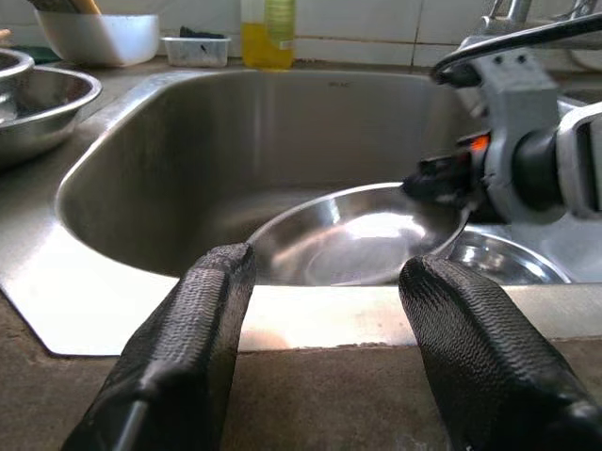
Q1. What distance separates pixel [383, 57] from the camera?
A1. Pixel [383, 57] sits about 575 millimeters away.

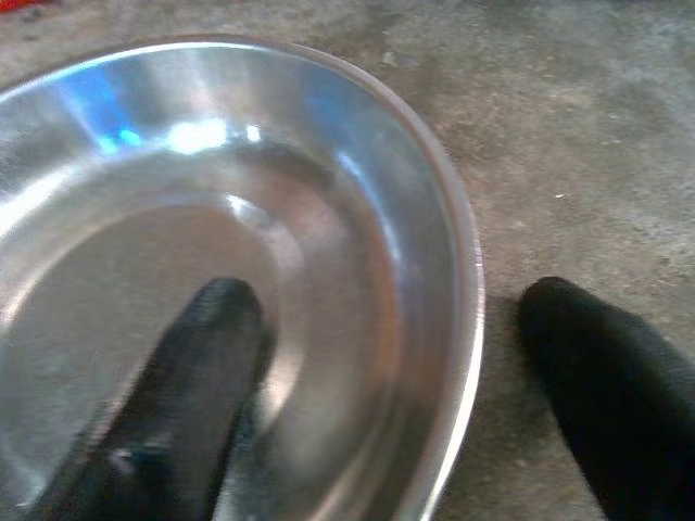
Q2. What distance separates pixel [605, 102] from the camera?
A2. Pixel [605, 102] sits about 148 millimeters away.

